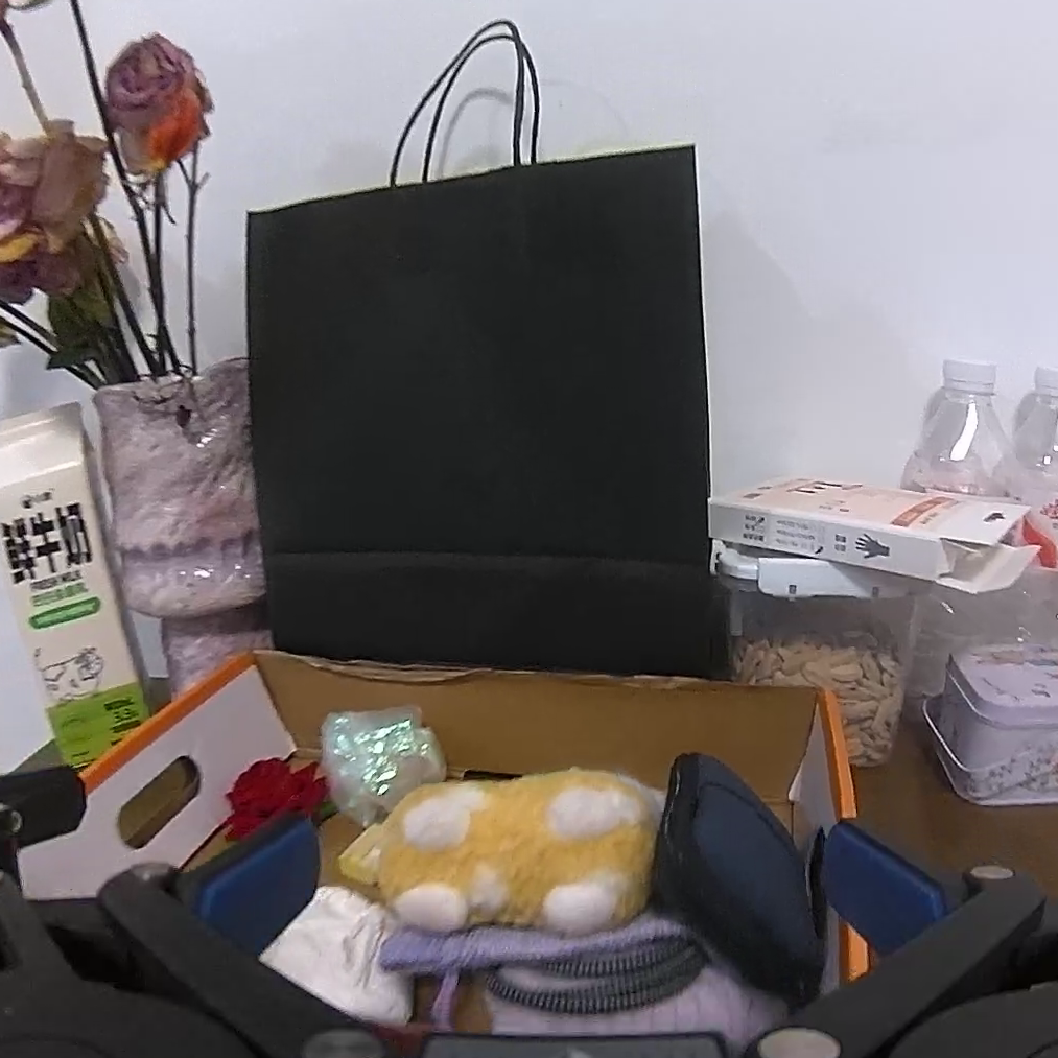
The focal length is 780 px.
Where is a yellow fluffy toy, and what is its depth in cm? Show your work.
Location: (551, 850)
Edge pixels: (381, 848), (652, 854)
Apparent span = √((652 − 381)² + (854 − 848)²) = 271 px
Physical span ≈ 9.4 cm
Distance = focal length × physical span ÷ apparent span = 780 × 9.4 ÷ 271 = 27.1 cm
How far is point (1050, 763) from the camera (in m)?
0.358
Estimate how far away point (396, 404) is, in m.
0.382
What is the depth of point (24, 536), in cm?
39.1
